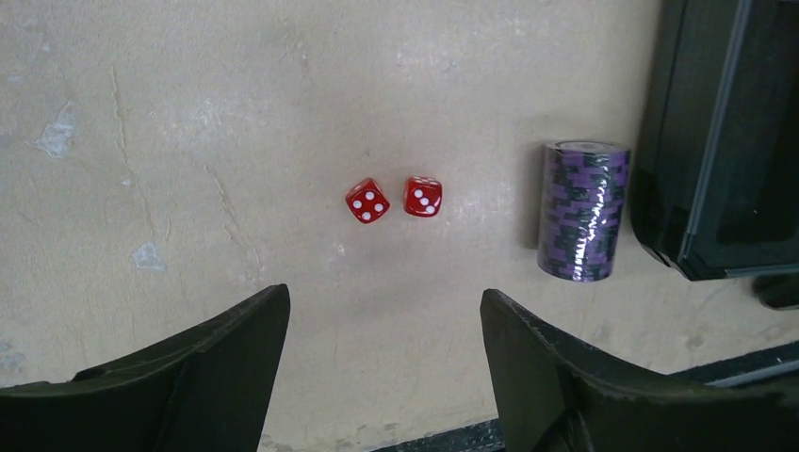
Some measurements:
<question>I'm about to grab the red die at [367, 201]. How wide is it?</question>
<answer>1.8 centimetres</answer>
